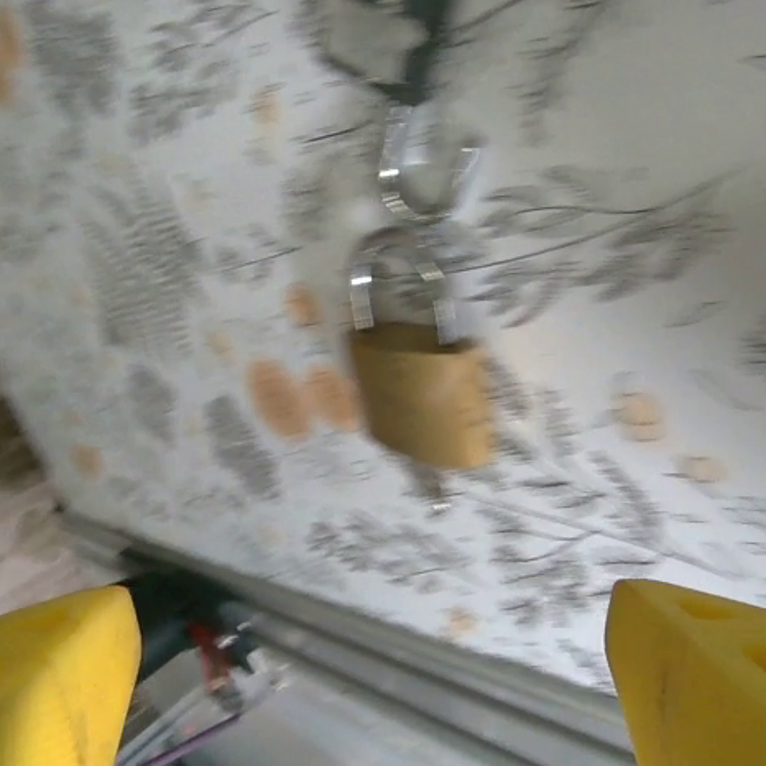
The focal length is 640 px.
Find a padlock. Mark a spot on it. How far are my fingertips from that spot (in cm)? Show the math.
Where the fingertips would meet: pixel (372, 615), depth ≈ 9.3 cm
Padlock: pixel (419, 375), depth ≈ 18.5 cm
Ahead = object depth - fingertip depth = 18.5 - 9.3 = 9.2 cm
Right of the fingertips ≈ 1.5 cm
Down from the fingertips ≈ -3.4 cm
Distance = √(ahead² + right² + down²) = √(9.2² + 1.5² + (-3.4)²) = 9.9 cm
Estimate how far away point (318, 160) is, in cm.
20.2
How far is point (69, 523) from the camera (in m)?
0.711
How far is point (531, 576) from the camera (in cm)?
21.4
